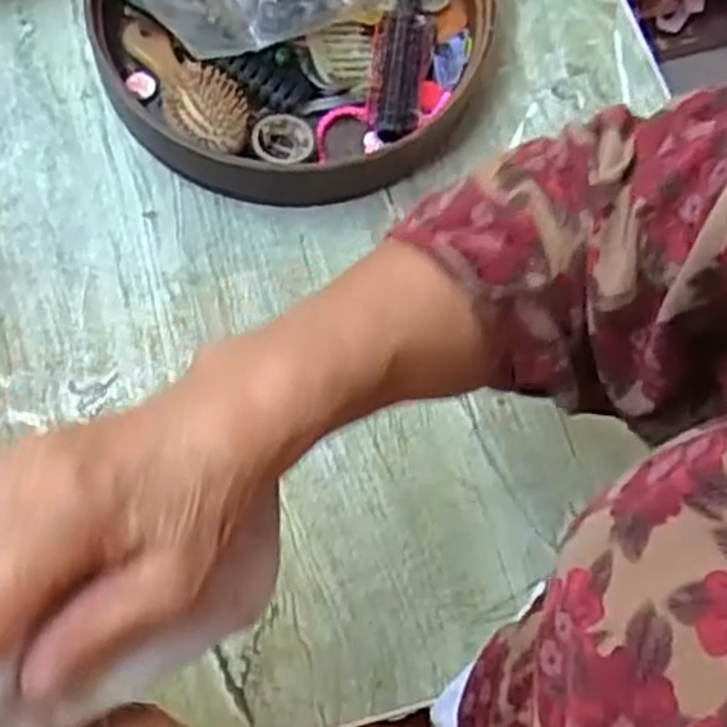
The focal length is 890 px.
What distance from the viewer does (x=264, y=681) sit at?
21.60 inches

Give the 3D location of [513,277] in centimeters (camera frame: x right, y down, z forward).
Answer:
(5.8, -3.3, 35.4)

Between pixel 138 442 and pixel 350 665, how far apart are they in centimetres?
32.8

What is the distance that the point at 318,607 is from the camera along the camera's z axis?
0.57m

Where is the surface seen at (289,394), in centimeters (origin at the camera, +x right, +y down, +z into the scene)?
(-2.7, 1.1, 30.7)

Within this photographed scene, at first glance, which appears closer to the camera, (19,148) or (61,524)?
(61,524)

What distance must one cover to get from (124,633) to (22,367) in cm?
36.2

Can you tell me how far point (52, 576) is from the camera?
26.1 centimetres

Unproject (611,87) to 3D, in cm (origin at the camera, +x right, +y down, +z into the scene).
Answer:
(19.1, -21.5, 71.8)

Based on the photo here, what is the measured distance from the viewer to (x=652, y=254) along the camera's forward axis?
349mm

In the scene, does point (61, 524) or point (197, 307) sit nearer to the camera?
point (61, 524)

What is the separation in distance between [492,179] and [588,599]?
17.4 centimetres

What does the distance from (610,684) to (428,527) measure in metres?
0.30

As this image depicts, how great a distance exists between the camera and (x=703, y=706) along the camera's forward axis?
0.27m

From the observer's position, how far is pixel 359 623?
22.33 inches

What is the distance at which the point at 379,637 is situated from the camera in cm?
56.6

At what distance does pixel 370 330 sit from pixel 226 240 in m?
0.33

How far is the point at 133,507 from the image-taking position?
272 mm

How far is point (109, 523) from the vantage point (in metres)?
0.27

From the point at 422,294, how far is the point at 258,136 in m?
0.33

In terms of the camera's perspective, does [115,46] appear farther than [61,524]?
Yes
